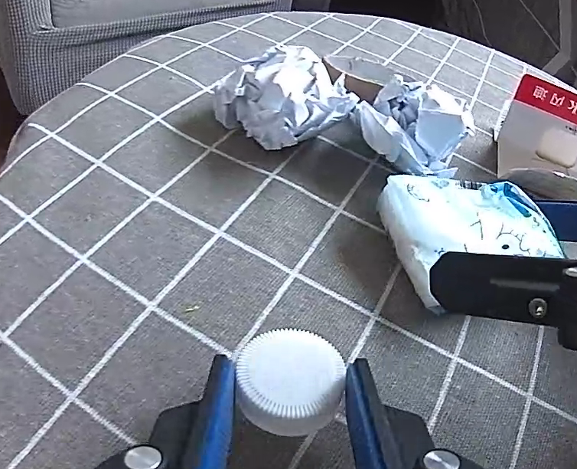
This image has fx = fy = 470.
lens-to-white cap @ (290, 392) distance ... 4.7 inches
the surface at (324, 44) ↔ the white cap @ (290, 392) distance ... 10.2 inches
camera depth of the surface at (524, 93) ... 8.6 inches
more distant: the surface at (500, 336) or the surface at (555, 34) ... the surface at (555, 34)
